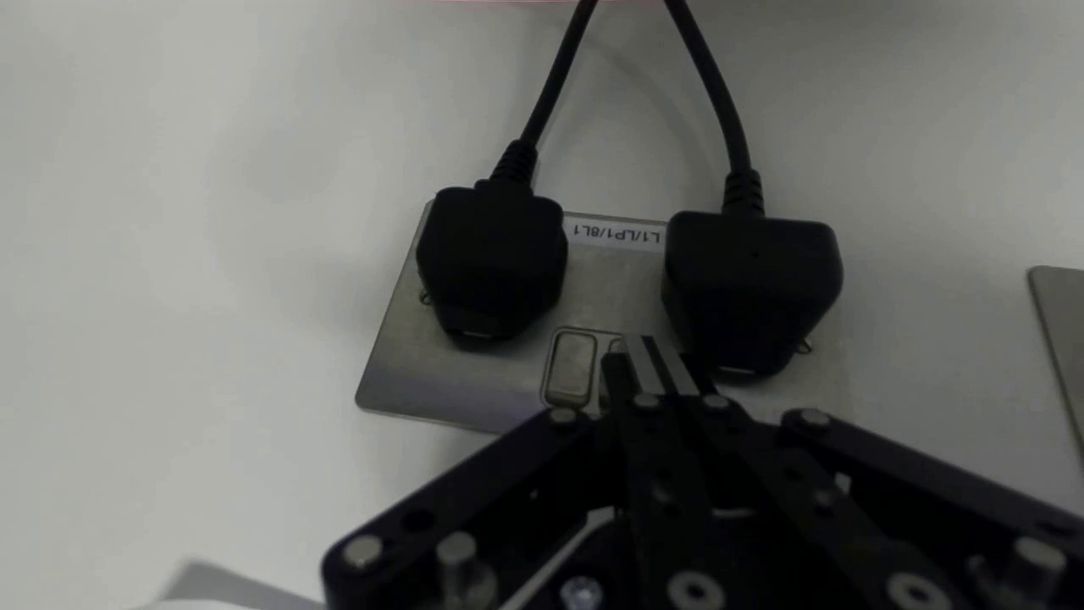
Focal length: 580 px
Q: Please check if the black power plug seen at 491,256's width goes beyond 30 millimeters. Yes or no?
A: Yes.
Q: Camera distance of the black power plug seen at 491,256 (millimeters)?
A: 178 millimeters.
